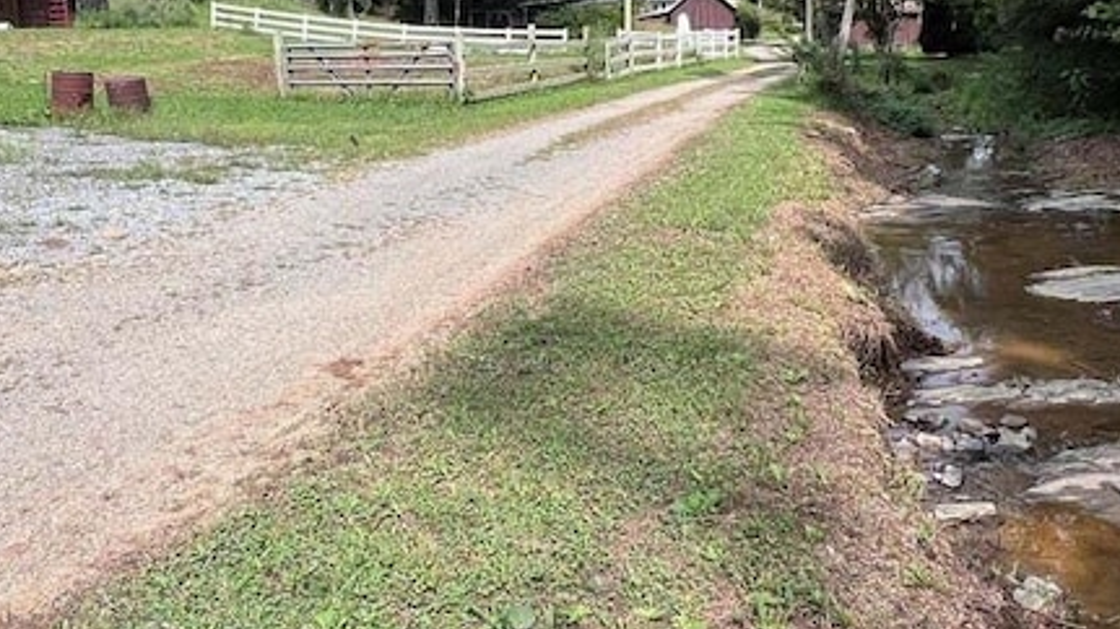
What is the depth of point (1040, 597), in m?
3.354
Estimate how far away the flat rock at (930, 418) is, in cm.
504.7
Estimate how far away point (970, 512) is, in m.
3.955
